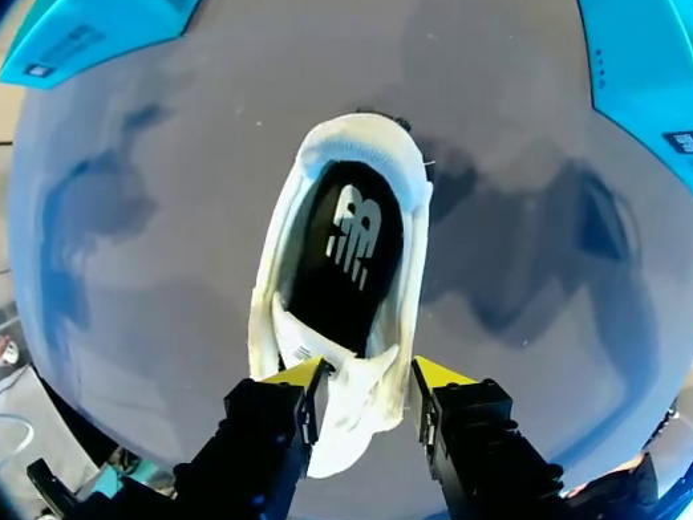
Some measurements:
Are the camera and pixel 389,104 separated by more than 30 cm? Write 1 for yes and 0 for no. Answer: 0
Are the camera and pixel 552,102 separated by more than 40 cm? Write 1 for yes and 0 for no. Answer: 0
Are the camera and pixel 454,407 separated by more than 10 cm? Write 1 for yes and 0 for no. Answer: 0
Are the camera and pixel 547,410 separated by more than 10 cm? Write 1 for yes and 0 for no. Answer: 1
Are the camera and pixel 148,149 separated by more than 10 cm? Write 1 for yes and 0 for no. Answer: 1
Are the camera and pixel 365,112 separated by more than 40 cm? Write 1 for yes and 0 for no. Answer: 0
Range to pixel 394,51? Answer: 17.0 cm
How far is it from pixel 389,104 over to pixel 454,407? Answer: 19.4 cm
